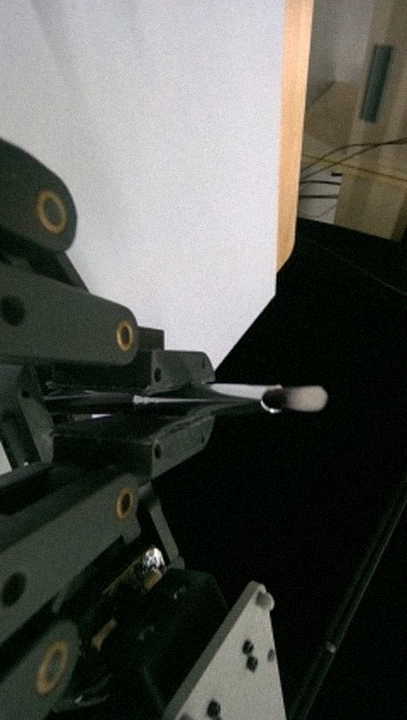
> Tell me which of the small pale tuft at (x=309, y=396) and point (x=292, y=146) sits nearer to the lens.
small pale tuft at (x=309, y=396)
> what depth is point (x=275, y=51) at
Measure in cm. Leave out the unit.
33.5
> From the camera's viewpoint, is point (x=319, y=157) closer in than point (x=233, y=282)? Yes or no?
No
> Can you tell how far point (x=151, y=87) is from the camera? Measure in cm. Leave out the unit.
24.5
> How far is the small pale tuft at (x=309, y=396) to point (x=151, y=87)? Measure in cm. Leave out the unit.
26.0
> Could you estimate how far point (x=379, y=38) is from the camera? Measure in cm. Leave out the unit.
111.0
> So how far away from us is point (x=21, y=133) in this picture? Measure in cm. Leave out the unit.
19.4
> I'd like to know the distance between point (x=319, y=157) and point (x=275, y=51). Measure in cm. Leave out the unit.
132.6
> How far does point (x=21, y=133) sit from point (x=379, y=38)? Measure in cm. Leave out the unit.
140.2
